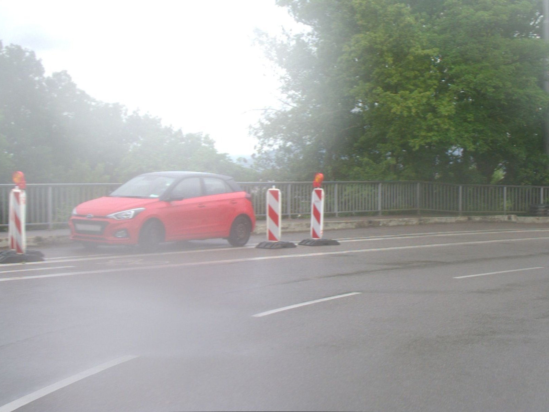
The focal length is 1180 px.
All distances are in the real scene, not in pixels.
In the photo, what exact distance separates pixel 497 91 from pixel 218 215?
47.5 feet

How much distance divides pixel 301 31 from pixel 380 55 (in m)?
10.5

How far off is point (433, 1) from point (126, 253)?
2085 centimetres

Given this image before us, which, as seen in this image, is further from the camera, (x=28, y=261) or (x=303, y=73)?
(x=303, y=73)

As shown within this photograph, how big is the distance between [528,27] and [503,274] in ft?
80.1

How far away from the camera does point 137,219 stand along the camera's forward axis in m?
21.2

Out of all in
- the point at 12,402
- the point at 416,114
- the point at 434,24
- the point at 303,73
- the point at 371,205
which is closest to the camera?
the point at 12,402

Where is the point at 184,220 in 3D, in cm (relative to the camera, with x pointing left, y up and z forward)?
(168, -27, 2198)

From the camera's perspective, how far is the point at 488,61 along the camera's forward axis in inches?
1449

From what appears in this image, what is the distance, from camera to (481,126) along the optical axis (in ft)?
114

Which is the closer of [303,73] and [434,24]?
[434,24]

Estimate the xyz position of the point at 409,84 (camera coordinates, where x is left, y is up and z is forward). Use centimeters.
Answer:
(-402, 360, 3509)

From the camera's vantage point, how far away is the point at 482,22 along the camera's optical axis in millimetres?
35205

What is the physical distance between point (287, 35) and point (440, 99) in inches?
686

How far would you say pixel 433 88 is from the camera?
1377 inches

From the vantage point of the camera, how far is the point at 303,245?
78.4 feet

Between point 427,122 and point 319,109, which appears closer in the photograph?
point 427,122

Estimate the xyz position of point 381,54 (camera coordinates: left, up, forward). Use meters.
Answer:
(-3.28, 4.59, 35.99)

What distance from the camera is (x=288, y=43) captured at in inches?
2001

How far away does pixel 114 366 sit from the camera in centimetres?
938

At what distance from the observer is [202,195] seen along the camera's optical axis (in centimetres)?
2316

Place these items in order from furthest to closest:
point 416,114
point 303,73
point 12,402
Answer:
point 303,73
point 416,114
point 12,402

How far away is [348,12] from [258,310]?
111ft
